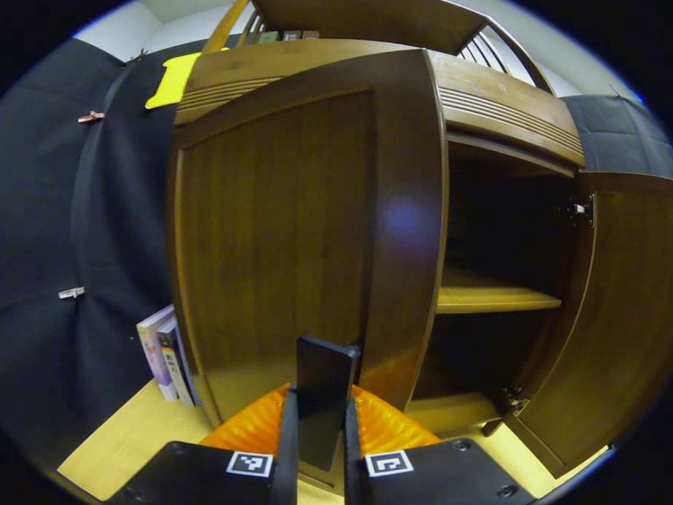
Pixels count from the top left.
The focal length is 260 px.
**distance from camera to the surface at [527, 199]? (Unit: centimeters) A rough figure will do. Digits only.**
37

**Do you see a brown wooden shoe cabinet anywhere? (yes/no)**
Yes.

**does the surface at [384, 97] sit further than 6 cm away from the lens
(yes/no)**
Yes.

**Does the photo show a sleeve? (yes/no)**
No.

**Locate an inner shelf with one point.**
[494, 298]

